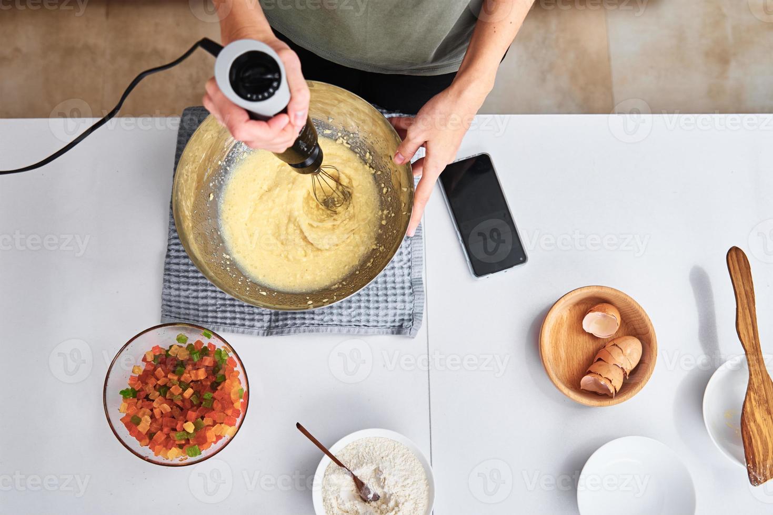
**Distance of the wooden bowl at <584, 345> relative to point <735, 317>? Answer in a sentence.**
The straight-line distance between point <735, 317> and the wooden bowl at <584, 345> is 0.213 m.

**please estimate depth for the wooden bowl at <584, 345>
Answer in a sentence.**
Looking through the camera, the wooden bowl at <584, 345> is about 0.969 m away.

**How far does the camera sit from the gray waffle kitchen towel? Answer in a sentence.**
Seen from the camera, the gray waffle kitchen towel lies at a depth of 0.957 m.

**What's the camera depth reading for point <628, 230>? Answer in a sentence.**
Point <628, 230> has a depth from the camera of 1.008 m.

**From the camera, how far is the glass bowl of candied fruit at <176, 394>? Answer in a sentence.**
The distance from the camera to the glass bowl of candied fruit at <176, 394> is 0.886 m.

